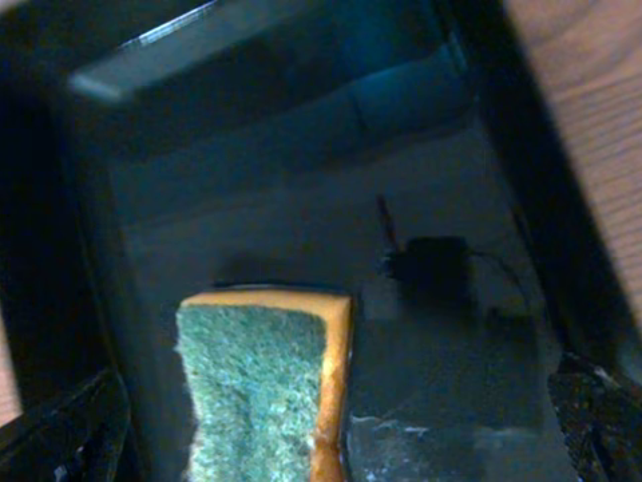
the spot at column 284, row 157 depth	7 inches
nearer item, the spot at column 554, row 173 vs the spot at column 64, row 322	The spot at column 554, row 173
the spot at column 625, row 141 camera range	6 inches
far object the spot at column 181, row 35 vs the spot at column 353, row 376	The spot at column 181, row 35
